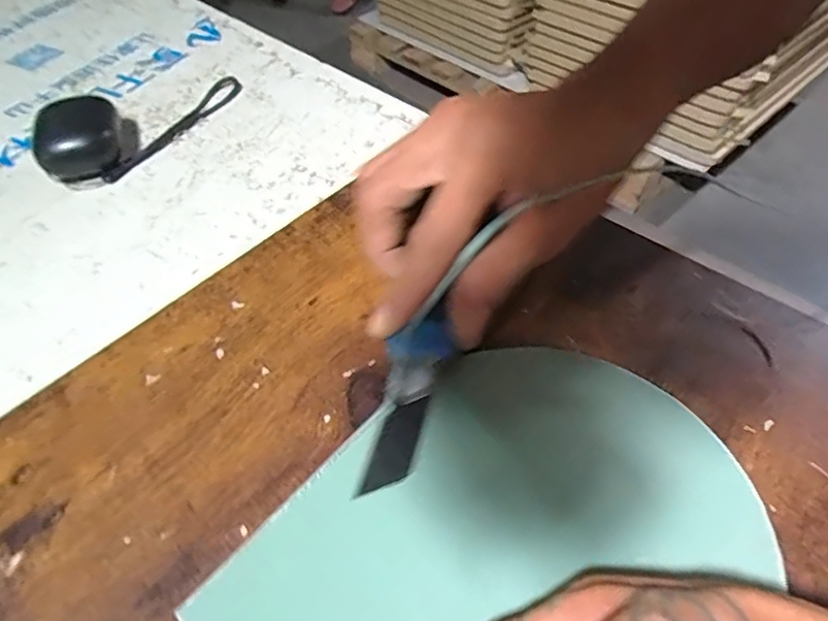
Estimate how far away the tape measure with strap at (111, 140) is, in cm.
38.7
